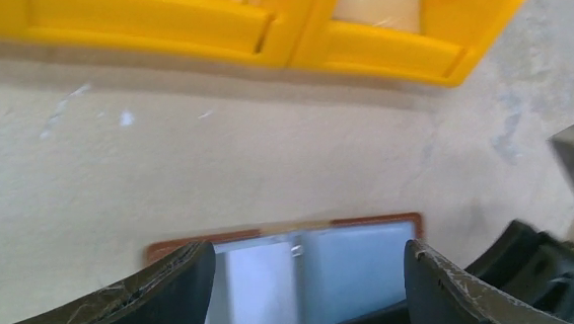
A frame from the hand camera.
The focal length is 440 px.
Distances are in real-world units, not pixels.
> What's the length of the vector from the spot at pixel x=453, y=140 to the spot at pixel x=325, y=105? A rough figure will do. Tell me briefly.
roughly 11 centimetres
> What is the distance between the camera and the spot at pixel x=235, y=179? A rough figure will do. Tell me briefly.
Around 23 centimetres.
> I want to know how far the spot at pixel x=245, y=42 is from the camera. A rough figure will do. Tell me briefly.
I'd say 20 centimetres.
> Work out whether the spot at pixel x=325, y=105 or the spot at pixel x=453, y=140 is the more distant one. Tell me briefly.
The spot at pixel x=453, y=140 lies farther out.
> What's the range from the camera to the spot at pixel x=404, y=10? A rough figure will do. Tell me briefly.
About 28 centimetres from the camera.
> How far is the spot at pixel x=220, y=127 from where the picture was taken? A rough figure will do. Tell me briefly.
It's 23 centimetres away.
